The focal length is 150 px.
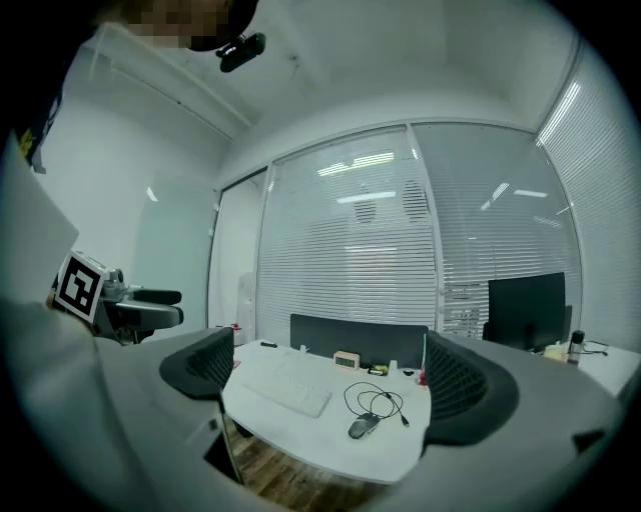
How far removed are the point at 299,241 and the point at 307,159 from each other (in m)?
0.784

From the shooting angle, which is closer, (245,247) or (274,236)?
(274,236)

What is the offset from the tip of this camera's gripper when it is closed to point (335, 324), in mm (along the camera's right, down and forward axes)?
(71, 345, 748)

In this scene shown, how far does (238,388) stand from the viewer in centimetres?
47.9

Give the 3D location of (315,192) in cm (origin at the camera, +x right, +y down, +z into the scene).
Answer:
(-6.4, -51.1, 113.8)

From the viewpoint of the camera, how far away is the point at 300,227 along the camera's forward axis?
3.739ft

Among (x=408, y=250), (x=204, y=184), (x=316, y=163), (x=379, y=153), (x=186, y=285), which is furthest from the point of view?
(x=204, y=184)

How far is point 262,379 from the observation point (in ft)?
1.886

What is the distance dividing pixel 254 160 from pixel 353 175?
4.119ft

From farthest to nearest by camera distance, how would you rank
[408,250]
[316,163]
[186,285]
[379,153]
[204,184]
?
[204,184] > [186,285] > [316,163] > [379,153] > [408,250]

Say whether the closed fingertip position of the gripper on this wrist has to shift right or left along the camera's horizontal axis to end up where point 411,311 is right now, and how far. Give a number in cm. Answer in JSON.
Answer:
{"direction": "right", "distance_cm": 48.7}

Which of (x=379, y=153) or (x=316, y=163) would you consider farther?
(x=316, y=163)

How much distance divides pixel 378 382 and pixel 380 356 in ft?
0.538

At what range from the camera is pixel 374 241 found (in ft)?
2.960

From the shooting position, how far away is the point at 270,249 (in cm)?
122.7

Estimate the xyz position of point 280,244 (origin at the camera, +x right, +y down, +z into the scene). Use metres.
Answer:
(-0.347, -0.104, 1.193)

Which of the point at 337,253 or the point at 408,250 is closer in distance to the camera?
the point at 408,250

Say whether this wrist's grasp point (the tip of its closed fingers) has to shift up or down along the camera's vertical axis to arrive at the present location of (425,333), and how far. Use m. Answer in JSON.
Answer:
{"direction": "down", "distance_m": 0.337}

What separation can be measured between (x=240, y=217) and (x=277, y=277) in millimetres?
961

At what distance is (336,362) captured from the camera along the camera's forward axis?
758 millimetres

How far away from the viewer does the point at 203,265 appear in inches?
65.68

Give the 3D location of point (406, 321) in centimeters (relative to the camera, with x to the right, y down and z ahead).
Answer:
(45.4, 35.6, 74.8)

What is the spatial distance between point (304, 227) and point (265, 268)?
477mm

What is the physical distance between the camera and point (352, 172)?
40.87 inches

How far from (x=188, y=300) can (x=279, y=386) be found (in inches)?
67.62

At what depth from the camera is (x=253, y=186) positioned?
1.588m

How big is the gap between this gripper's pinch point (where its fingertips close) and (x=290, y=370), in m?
0.812
